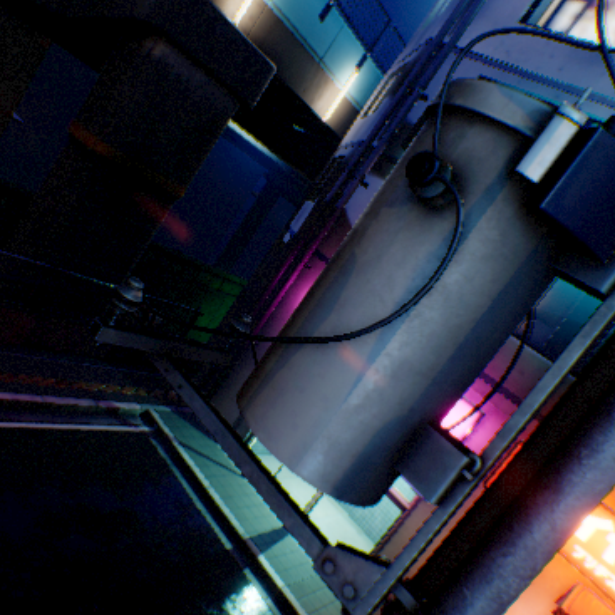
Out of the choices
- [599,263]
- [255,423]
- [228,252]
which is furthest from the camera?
[228,252]

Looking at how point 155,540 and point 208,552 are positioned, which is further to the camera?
point 208,552

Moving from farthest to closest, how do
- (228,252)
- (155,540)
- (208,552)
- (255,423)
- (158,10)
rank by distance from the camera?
1. (228,252)
2. (158,10)
3. (208,552)
4. (155,540)
5. (255,423)

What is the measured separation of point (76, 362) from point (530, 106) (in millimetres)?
13601

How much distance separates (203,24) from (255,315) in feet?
24.3

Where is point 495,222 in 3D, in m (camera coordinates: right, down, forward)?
(0.65, -0.30, 1.93)

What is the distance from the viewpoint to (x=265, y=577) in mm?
11085

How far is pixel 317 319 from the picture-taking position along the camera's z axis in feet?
7.06

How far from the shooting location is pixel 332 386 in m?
2.06

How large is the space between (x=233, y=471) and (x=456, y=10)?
12.7 metres

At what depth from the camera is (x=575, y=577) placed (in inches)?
401

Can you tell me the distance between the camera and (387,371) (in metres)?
2.02

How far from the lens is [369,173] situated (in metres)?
13.9

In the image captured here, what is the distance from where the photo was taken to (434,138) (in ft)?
6.22

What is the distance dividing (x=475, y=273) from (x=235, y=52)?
13.6 meters

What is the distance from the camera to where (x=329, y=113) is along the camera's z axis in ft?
59.9

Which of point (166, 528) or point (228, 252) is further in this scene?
point (228, 252)

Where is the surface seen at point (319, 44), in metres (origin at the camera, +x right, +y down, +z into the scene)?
(0.31, -8.04, 16.33)

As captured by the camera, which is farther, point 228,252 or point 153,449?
point 228,252

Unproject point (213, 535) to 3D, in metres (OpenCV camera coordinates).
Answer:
(-2.02, 4.83, 11.33)

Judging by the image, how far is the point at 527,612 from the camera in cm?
1044

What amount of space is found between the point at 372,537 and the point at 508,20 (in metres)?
13.7

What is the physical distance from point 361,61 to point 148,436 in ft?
44.6
